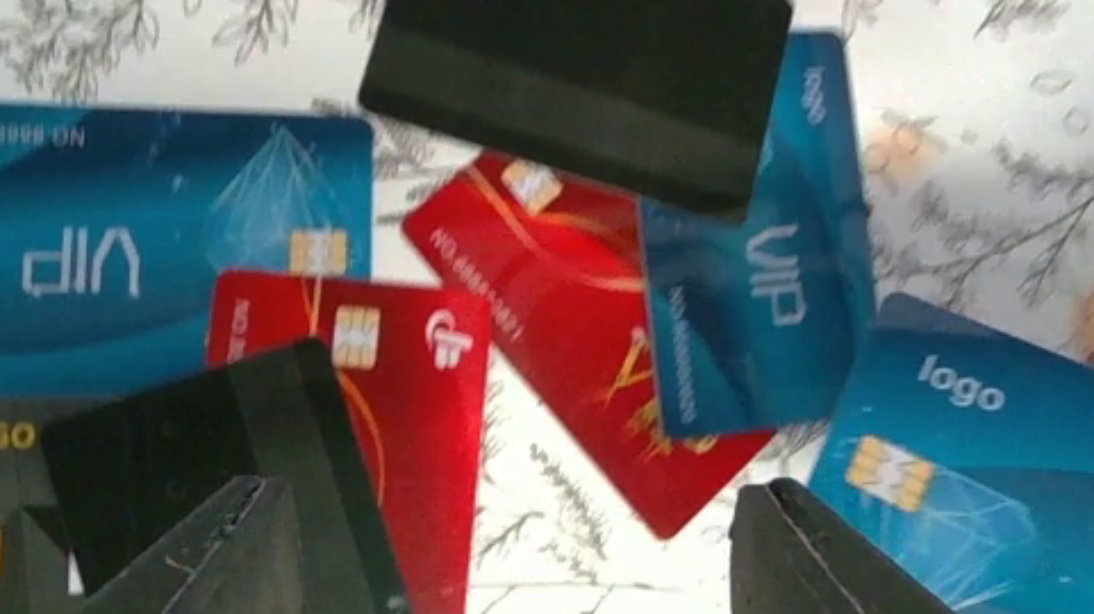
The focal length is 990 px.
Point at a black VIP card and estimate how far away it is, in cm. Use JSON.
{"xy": [253, 419], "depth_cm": 18.5}
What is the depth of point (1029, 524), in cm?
13.9
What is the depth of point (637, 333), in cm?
20.4
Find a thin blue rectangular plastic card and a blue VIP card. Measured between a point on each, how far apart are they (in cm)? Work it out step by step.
Thin blue rectangular plastic card: pixel (763, 283), depth ≈ 21.1 cm
Blue VIP card: pixel (78, 214), depth ≈ 18.3 cm
Difference in the image plane ≈ 13.6 cm
Depth difference = 21.1 - 18.3 = 2.8 cm
Distance = √(difference in the image plane² + depth difference²) = √(13.6² + 2.8²) = 13.9 cm
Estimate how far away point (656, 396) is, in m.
0.20
